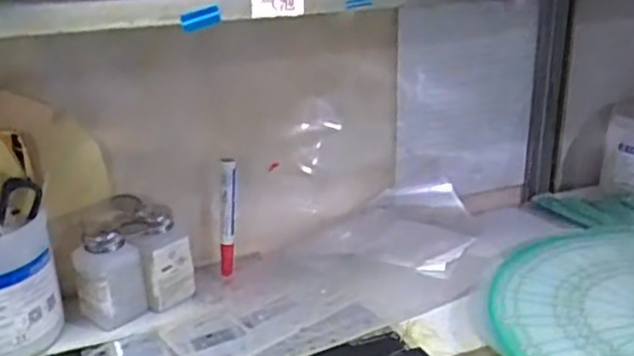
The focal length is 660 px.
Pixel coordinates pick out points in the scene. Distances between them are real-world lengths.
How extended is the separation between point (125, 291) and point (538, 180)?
579 millimetres

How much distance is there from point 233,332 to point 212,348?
1.16 inches

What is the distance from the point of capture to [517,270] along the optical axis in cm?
72.1

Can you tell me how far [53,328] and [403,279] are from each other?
379 millimetres

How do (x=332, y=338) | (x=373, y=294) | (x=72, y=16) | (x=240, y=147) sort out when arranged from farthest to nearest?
(x=240, y=147)
(x=373, y=294)
(x=332, y=338)
(x=72, y=16)

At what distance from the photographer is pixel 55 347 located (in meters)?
0.66

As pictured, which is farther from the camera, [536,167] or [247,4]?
[536,167]

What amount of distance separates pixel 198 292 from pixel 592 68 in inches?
21.91

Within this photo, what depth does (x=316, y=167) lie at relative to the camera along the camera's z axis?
85.3 centimetres

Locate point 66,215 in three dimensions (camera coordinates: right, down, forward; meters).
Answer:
(-0.273, 0.041, 0.716)

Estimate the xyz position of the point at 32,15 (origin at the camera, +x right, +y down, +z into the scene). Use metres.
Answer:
(-0.173, -0.099, 0.399)

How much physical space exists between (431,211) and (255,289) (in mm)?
254

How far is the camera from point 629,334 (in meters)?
0.61

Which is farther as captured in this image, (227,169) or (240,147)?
(240,147)

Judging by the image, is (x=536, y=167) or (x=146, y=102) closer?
(x=146, y=102)

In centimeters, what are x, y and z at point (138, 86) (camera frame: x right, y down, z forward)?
(-20.2, -10.4, 74.2)

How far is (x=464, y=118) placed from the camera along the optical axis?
0.86 m

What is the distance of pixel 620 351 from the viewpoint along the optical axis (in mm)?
585

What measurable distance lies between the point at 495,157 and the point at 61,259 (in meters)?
0.57

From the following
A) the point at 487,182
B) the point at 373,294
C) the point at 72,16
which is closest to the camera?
the point at 72,16

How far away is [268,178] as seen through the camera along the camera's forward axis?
0.87m

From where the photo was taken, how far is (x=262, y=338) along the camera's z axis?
0.66 m

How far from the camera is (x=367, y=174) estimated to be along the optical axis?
873 mm
